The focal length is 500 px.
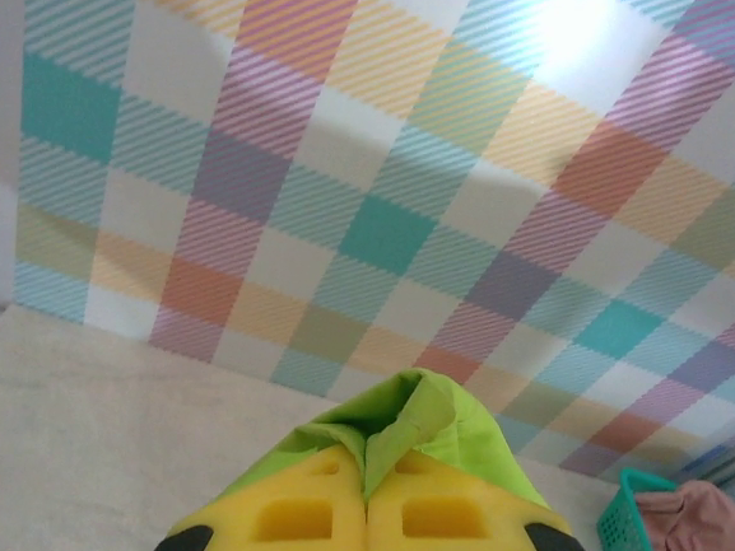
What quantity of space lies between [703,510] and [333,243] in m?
0.723

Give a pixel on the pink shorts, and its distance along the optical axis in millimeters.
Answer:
(715, 542), 754 millimeters

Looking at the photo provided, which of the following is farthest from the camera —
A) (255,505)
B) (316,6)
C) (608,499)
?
(608,499)

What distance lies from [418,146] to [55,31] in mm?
350

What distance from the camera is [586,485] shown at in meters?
0.864

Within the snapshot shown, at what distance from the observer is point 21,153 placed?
516mm

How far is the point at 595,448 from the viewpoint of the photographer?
838mm

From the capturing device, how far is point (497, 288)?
62.7 centimetres

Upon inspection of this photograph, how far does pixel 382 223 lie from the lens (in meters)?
0.570

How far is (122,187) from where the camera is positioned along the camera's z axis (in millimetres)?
540

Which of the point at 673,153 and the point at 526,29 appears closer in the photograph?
the point at 526,29

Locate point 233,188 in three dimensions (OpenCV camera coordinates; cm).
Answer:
(-14.5, -9.4, 54.3)

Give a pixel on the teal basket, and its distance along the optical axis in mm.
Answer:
(619, 530), 737 mm

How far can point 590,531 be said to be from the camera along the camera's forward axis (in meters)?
0.790

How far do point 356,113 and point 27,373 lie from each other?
1.591ft

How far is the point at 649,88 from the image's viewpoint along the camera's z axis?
18.81 inches

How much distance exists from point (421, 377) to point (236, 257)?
534 mm

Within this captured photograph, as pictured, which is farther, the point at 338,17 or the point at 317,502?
the point at 338,17

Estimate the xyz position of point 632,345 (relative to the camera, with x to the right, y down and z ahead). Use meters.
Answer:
(0.367, 0.097, 0.691)
